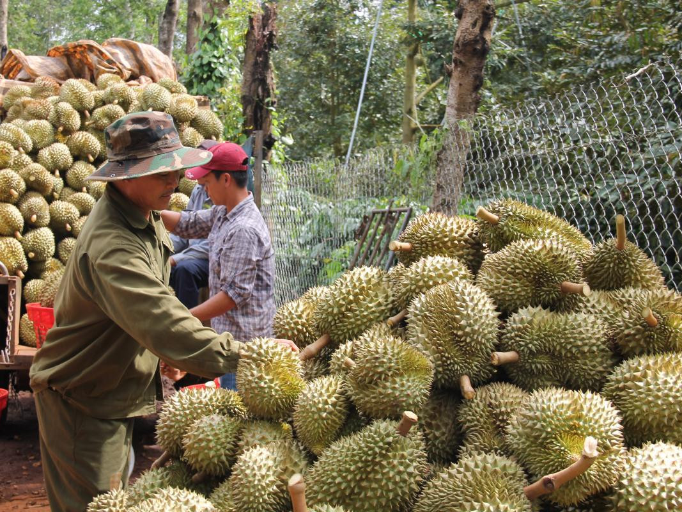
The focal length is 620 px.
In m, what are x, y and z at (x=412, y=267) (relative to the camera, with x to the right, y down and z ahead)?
(0.25, 0.04, 2.20)

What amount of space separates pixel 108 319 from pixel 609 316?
5.90ft

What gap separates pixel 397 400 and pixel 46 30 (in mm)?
44035

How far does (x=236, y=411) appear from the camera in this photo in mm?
2038

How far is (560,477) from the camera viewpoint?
1.43m

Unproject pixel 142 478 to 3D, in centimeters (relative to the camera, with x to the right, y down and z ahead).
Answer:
(-61, 69, 191)

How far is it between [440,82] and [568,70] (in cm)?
856

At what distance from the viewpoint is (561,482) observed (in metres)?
1.44

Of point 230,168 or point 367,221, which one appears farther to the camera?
point 367,221

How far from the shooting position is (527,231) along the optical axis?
2238 millimetres

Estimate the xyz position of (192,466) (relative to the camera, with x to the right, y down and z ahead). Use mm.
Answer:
(-454, 642, 1897)

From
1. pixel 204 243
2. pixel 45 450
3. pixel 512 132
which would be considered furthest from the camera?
pixel 204 243

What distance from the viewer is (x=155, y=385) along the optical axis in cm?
286

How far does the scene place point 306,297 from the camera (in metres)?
2.54

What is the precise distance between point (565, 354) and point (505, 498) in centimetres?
56

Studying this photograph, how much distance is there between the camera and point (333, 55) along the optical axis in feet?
60.3

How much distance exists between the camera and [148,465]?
5.01m

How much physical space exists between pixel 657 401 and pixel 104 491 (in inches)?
82.1

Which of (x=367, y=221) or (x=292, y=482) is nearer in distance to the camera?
(x=292, y=482)

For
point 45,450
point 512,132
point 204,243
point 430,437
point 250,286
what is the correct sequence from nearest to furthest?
1. point 430,437
2. point 45,450
3. point 250,286
4. point 512,132
5. point 204,243

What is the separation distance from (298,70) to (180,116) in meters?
13.7

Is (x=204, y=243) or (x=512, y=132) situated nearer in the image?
(x=512, y=132)

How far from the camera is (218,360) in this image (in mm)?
2098
